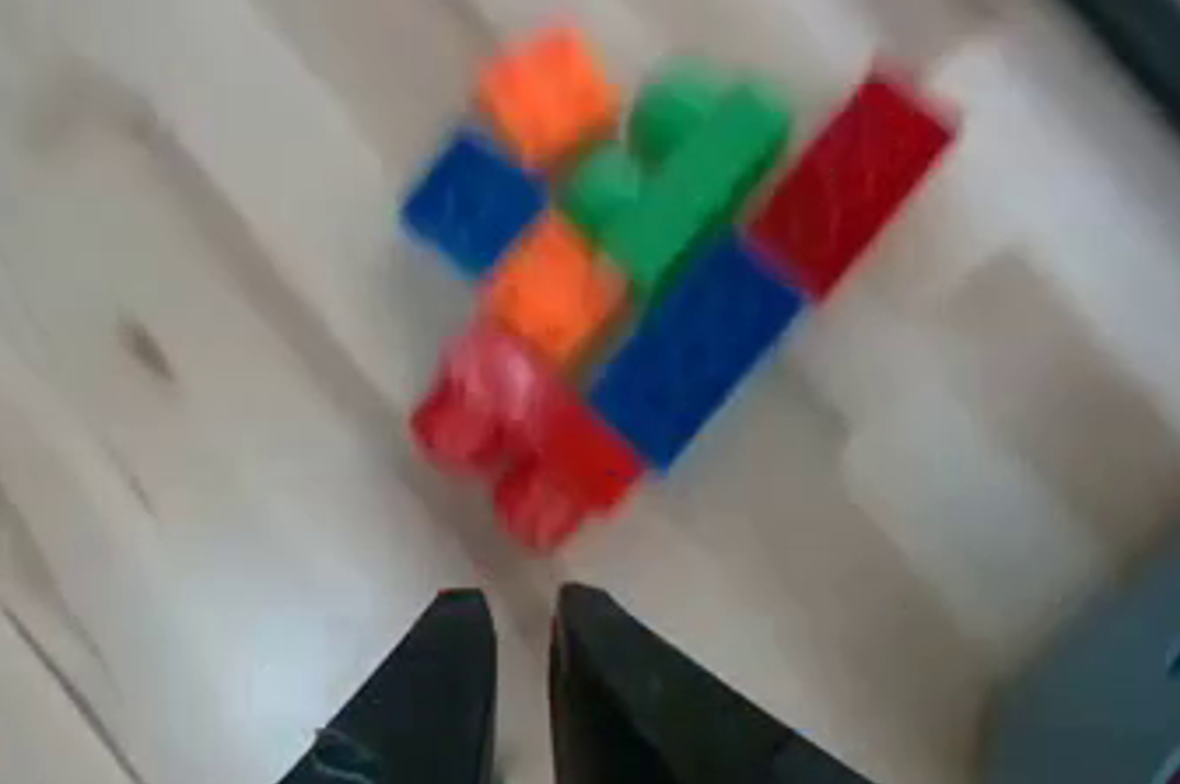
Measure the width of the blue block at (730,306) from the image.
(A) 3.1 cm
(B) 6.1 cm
A

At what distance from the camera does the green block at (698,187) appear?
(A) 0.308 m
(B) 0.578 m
A

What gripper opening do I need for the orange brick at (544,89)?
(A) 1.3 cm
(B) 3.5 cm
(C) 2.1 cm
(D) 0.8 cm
B

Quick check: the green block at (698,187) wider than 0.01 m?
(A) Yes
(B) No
A

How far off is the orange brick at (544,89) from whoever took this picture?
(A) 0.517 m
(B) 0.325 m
B

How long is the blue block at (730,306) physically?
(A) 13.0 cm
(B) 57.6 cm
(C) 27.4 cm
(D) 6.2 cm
D

